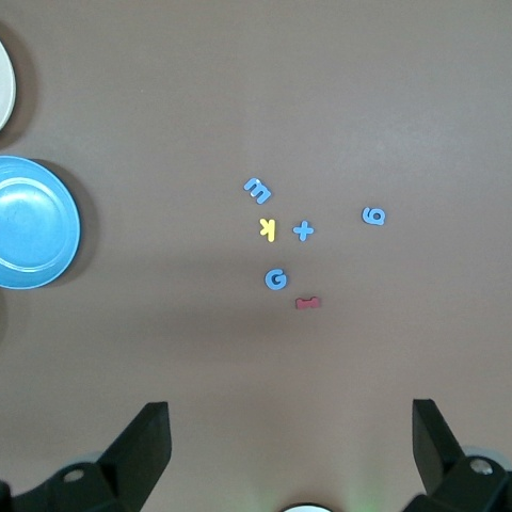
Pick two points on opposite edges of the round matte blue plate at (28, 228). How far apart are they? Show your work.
True size: about 19.1 cm
Edge pixels: (27, 160), (27, 288)
Size in pixels = 288 - 160 = 128 px
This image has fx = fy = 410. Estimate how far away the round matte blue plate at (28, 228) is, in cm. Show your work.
Distance = focal length * true size / size in pixels = 410 * 19.1 / 128 = 61.2 cm
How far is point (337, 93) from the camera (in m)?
0.59
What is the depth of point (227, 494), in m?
0.70
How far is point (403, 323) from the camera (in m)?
0.65
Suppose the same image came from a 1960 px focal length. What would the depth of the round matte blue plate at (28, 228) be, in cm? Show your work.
Distance = focal length * true size / size in pixels = 1960 * 19.1 / 128 = 292.5 cm
